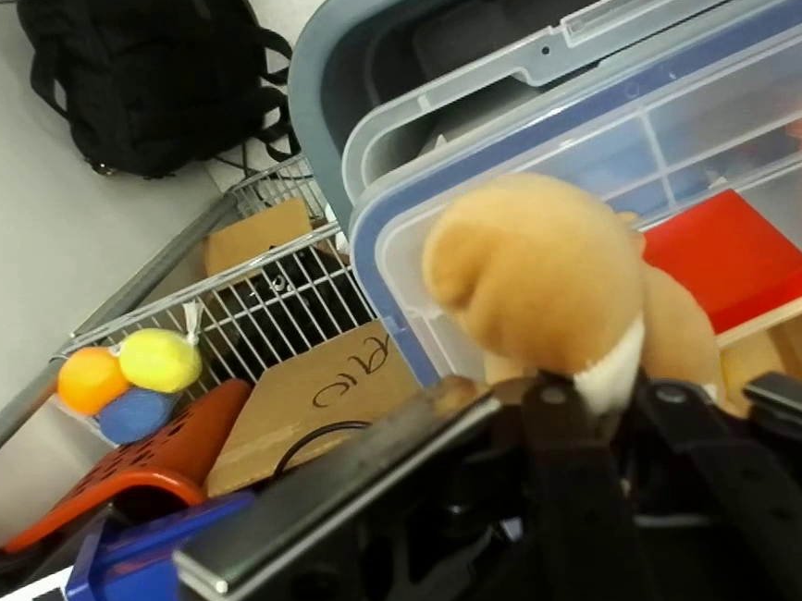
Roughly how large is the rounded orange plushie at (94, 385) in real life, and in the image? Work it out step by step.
True size ≈ 6.4 cm
Opposite edges: (70, 355), (108, 403)
Size in the image = √((108 − 70)² + (403 − 355)²) = 61 px
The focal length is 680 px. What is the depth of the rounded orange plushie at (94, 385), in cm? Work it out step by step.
Distance from the camera = focal length × true size / size in the image = 680 × 6.4 / 61 = 71.3 cm
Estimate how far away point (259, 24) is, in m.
1.261
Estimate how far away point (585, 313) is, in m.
0.140
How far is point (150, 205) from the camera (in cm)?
113.9
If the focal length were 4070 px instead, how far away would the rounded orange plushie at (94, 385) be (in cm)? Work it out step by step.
Distance from the camera = focal length × true size / size in the image = 4070 × 6.4 / 61 = 427.0 cm
